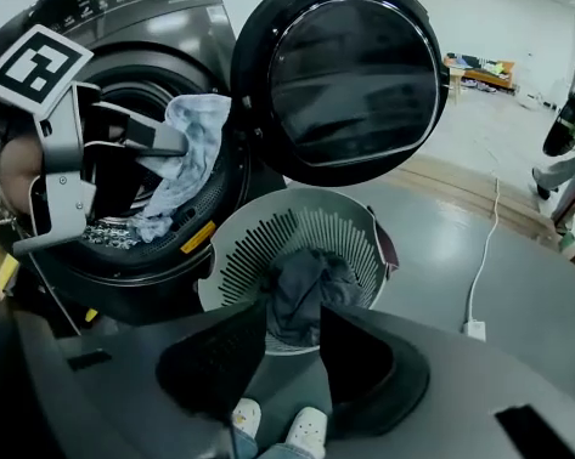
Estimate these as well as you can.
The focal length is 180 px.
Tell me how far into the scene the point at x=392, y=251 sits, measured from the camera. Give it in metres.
0.317 metres from the camera.
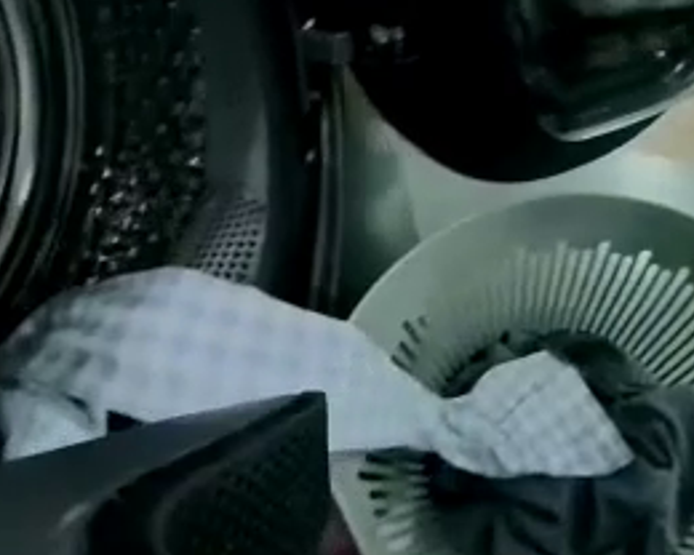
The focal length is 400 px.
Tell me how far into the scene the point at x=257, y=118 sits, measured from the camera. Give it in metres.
0.255 metres from the camera.
